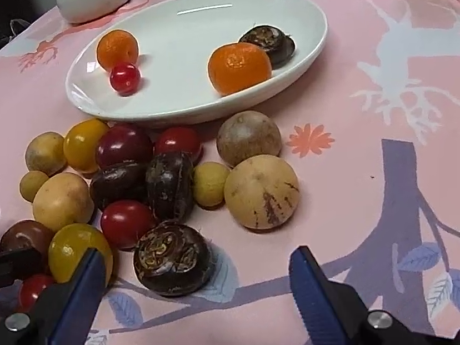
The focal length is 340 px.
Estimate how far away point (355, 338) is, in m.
0.071
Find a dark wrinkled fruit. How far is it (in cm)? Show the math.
Location: (174, 259)
Endpoints: (139, 280), (206, 242)
Span in pixels = √((206 − 139)² + (280 − 242)²) = 77 px
True span ≈ 4.0 cm
Depth = focal length × true span ÷ span in pixels = 340 × 4.0 ÷ 77 = 17.7 cm
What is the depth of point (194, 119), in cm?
23.1
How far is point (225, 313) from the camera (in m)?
0.163
